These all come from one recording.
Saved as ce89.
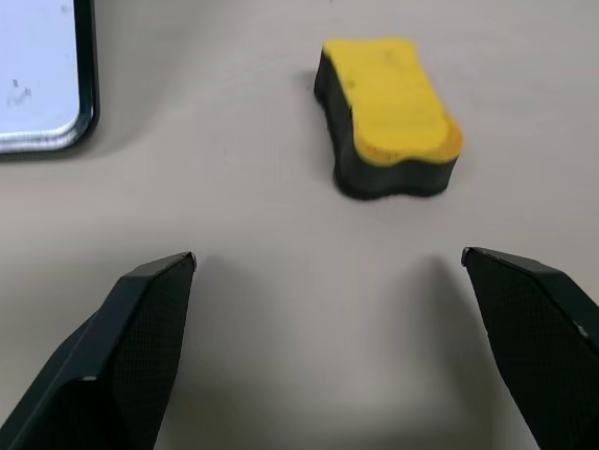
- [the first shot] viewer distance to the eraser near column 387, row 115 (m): 0.116
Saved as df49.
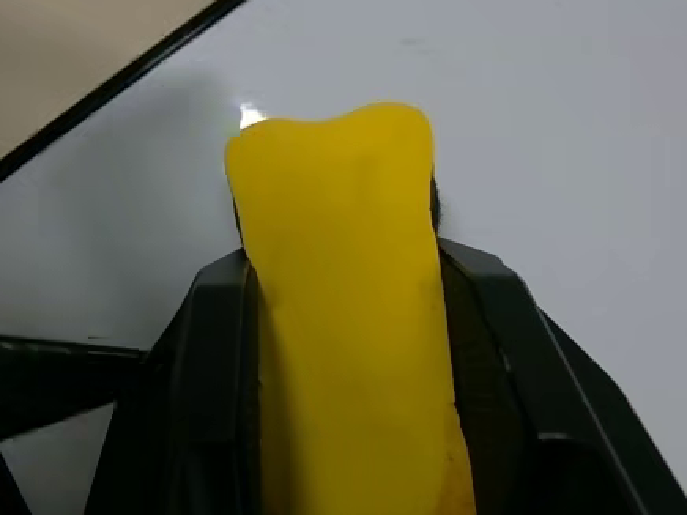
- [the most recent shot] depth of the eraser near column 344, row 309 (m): 0.089
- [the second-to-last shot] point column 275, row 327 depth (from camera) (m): 0.100
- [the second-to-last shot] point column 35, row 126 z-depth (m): 0.117
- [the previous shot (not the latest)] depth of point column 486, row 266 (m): 0.094
